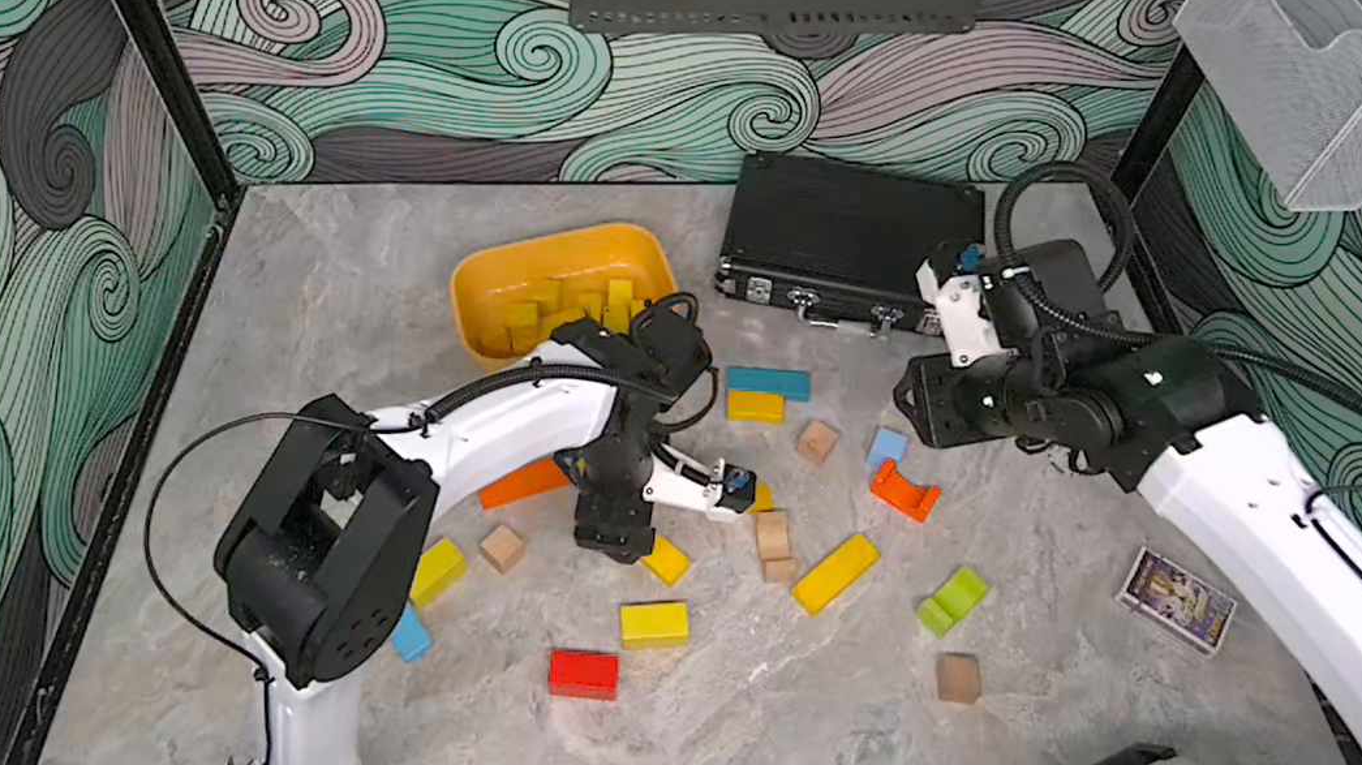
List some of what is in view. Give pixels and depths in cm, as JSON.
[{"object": "yellow block near red", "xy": [660, 626], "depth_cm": 84.6}, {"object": "yellow block under teal", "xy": [743, 408], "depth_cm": 101.7}, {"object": "natural wood square block", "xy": [817, 441], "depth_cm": 97.3}, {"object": "orange arch block", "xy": [889, 484], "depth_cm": 95.3}, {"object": "green arch block", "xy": [963, 594], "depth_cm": 86.8}]
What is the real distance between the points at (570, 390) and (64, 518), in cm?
63.7
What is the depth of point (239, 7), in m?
1.074
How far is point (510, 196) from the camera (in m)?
1.233
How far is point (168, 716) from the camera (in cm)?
82.4
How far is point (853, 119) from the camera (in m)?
1.209
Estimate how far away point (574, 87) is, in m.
1.168
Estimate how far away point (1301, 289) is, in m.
0.960
